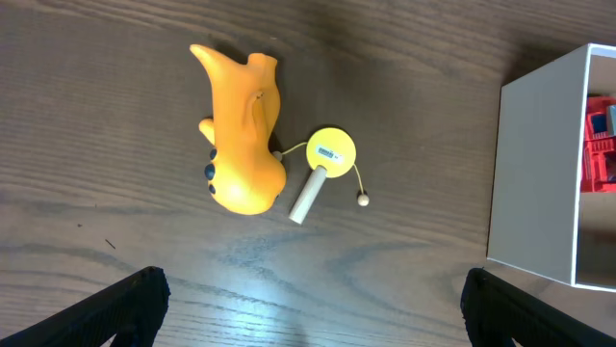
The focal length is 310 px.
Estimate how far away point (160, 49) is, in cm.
31.9
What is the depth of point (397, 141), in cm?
32.8
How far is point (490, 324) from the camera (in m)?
0.080
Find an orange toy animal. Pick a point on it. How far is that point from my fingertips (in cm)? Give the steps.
Where the fingertips would meet: pixel (307, 284), depth: about 9.5 cm
Orange toy animal: pixel (244, 172), depth: about 25.2 cm
Ahead = object depth - fingertip depth = 25.2 - 9.5 = 15.7 cm
Right of the fingertips: about -5.2 cm
Down from the fingertips: about -3.5 cm
Straight-line distance = sqrt(ahead^2 + right^2 + down^2) = sqrt(15.7^2 + (-5.2)^2 + (-3.5)^2) = 16.9 cm
